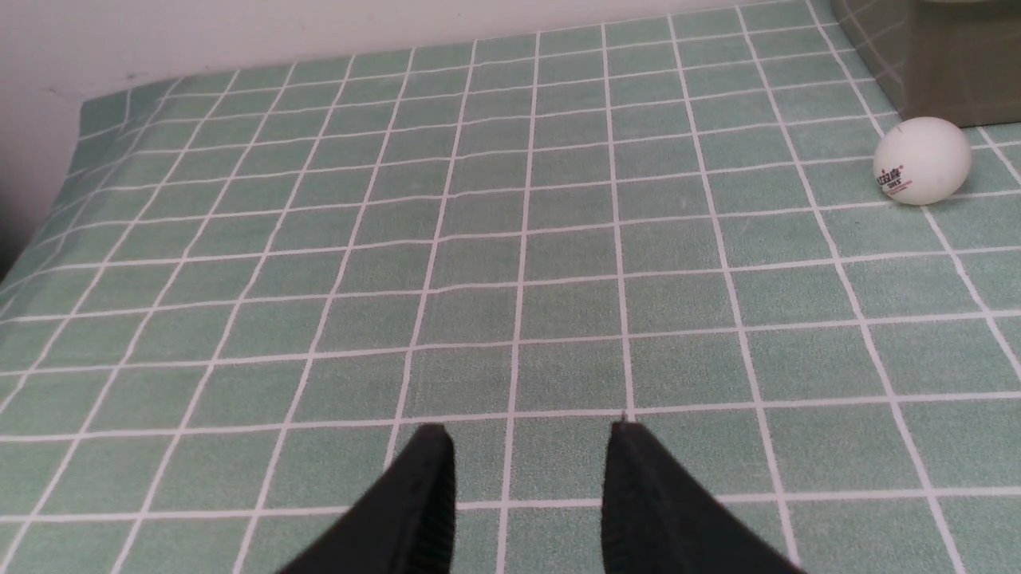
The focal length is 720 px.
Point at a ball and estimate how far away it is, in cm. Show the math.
Position in the image: (923, 152)
Edges: (922, 117), (922, 204)
Size in pixels = 204 - 117 = 87 px
Actual size ≈ 4.0 cm
Depth = focal length * actual size / size in pixels = 720 * 4.0 / 87 = 33.1 cm
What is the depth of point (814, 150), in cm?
39.9
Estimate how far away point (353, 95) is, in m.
0.510
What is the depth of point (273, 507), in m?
0.271
